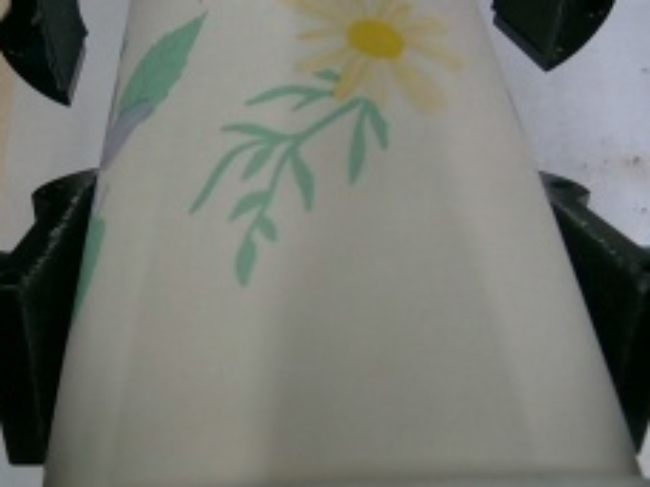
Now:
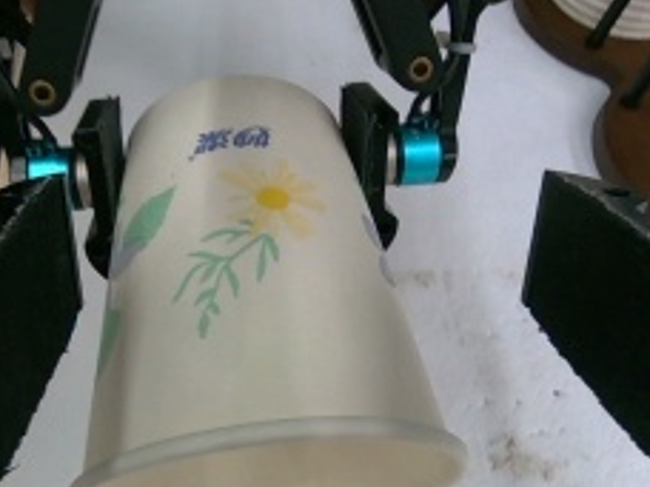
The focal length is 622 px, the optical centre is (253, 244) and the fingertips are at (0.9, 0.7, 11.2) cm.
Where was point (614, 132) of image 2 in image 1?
out of view
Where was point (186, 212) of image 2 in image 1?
[222, 56]
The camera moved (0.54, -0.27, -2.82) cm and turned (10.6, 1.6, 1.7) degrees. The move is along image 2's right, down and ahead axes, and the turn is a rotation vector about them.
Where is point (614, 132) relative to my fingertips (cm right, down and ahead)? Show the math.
Match in image 1: out of view, so can't triangulate
Depth by eye ≈ 26.3 cm
Right of the camera ≈ 15.4 cm
Down from the camera ≈ -4.8 cm
From the fingertips = (right, down, depth) - fingertips = (15.4, -4.8, 26.3) - (0.9, 0.7, 11.2) = (14.5, -5.5, 15.1) cm
Between the fingers? no
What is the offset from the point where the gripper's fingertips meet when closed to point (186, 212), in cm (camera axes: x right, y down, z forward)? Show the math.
Match in image 1: (222, 56)
Lens distortion: small
Corrected for the turn = (222, 56) rotated by (-10.6, -1.6, -1.7) degrees = (202, 177)
Disparity in y = 177 - 212 = -35 px
Pixels from centre = 177 - 244 = -67 px
Depth = (focal length · move down - pixels from centre · move ahead) / disparity = (622 · (-0.27) - (-67) · (-2.82)) / (-35) = (-167.94 - 188.94) / (-35) = -356.88 / (-35) = 10.2 cm
Right of the camera = (x - centre x) · depth / focal length = (186 - 253) · 10.2 / 622 = -1.1 cm
Down from the camera = (y - centre y) · depth / focal length = (212 - 244) · 10.2 / 622 = -0.5 cm
From the fingertips = (right, down, depth) - fingertips = (-1.1, -0.5, 10.2) - (0.9, 0.7, 11.2) = (-2.0, -1.2, -1.0) cm
Between the fingers? maybe
